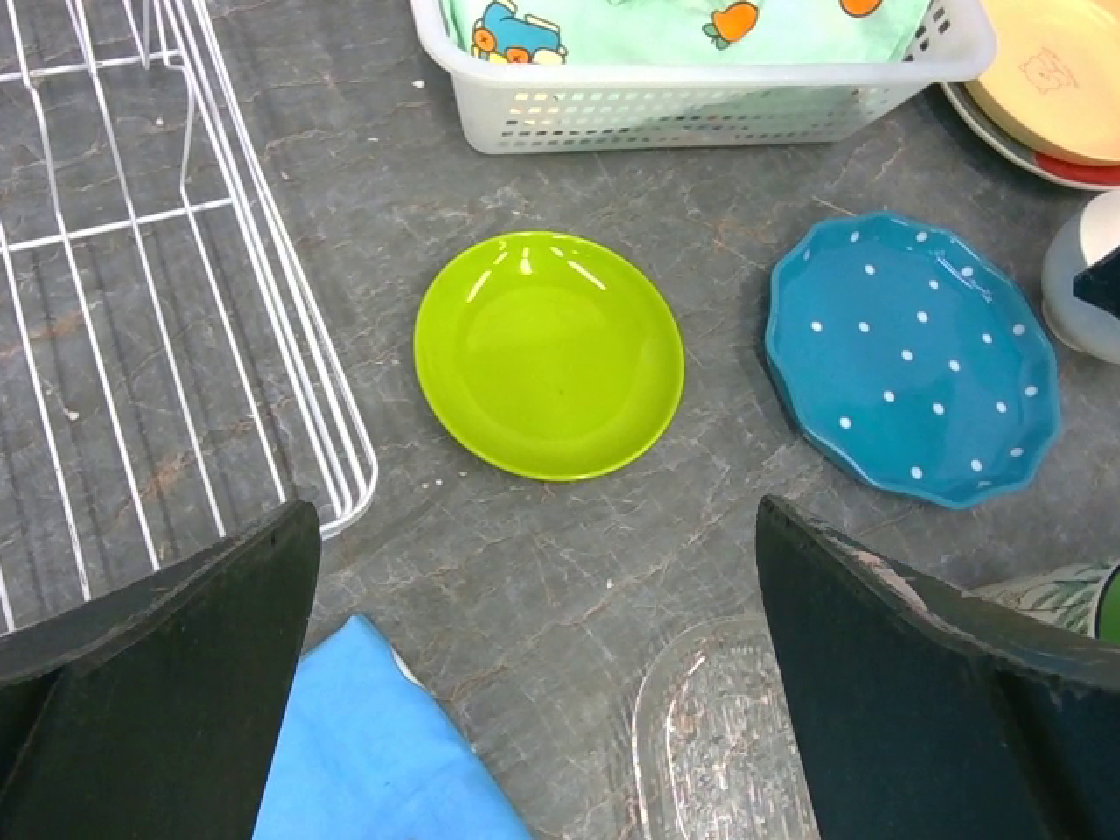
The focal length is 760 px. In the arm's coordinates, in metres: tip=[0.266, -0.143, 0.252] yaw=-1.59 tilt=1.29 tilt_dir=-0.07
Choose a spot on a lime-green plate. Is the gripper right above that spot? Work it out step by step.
Lime-green plate: at (545, 331)
Spot straight below the gripper: (450, 653)
Offset right in the picture ~ 0.045 m
Offset up in the picture ~ 0.176 m
Picture right, in the arm's axes = (cos(yaw), sin(yaw)) = (cos(-1.59), sin(-1.59)) = (-0.019, -1.000)
Picture up, in the arm's axes = (-sin(yaw), cos(yaw)) = (1.000, -0.019)
Move = offset right * picture right + offset up * picture up = 0.045 * (-0.019, -1.000) + 0.176 * (1.000, -0.019) = (0.175, -0.048) m
New position = tip + move = (0.266, -0.143) + (0.175, -0.048) = (0.441, -0.191) m
Length of the move = sqrt(0.175**2 + (-0.048)**2) = 0.181 m
Lined up (within 0.02 m)? 0.181 >= 0.02, so no
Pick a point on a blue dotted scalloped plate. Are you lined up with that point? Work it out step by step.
Blue dotted scalloped plate: at (905, 340)
Spot straight below the gripper: (450, 653)
Offset right in the picture ~ 0.275 m
Offset up in the picture ~ 0.192 m
Picture right, in the arm's axes = (cos(yaw), sin(yaw)) = (cos(-1.59), sin(-1.59)) = (-0.019, -1.000)
Picture up, in the arm's axes = (-sin(yaw), cos(yaw)) = (1.000, -0.019)
Move = offset right * picture right + offset up * picture up = 0.275 * (-0.019, -1.000) + 0.192 * (1.000, -0.019) = (0.187, -0.279) m
New position = tip + move = (0.266, -0.143) + (0.187, -0.279) = (0.453, -0.422) m
Length of the move = sqrt(0.187**2 + (-0.279)**2) = 0.336 m
Lined up (within 0.02 m)? 0.336 >= 0.02, so no
